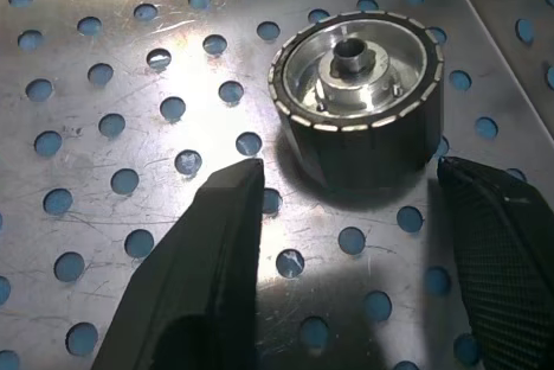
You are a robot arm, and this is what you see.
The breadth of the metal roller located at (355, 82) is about 3.5 cm.
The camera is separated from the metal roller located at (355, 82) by 10.0 cm.
